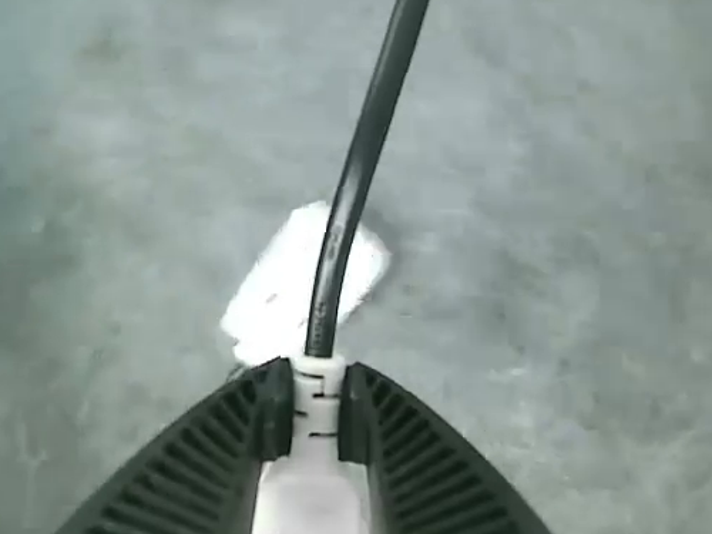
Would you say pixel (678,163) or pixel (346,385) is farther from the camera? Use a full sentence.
As for pixel (678,163) and pixel (346,385), the farther away is pixel (678,163).

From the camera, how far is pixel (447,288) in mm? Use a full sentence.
The camera's distance to pixel (447,288) comes out to 222 millimeters.

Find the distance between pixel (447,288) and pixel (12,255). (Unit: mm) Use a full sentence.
Between pixel (447,288) and pixel (12,255), the distance is 151 millimeters.

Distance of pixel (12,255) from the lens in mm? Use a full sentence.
The camera sees pixel (12,255) at a depth of 223 millimeters.

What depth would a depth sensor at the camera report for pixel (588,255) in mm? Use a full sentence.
The z-distance from the camera to pixel (588,255) is 220 millimeters.

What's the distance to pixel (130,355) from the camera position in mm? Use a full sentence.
Pixel (130,355) appears at a camera distance of 226 millimeters.

